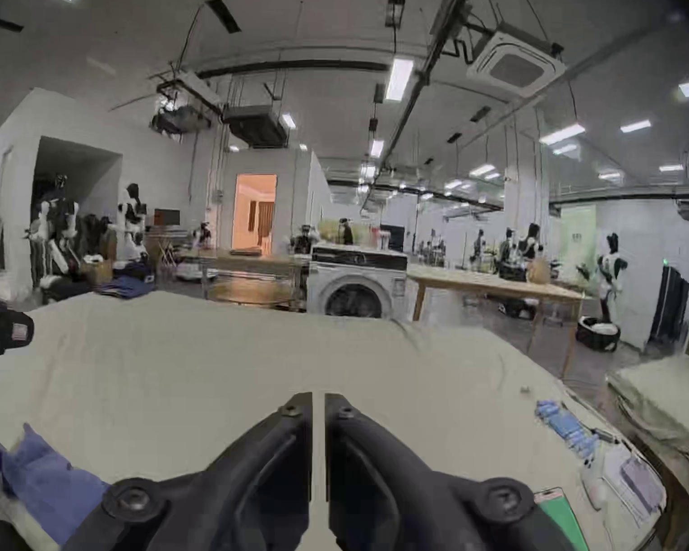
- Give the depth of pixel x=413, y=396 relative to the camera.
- 0.550 metres
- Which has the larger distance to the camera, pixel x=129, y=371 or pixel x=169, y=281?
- pixel x=169, y=281
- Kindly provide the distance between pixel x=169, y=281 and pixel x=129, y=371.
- 3.831 metres
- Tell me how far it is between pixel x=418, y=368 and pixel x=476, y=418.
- 0.247 metres
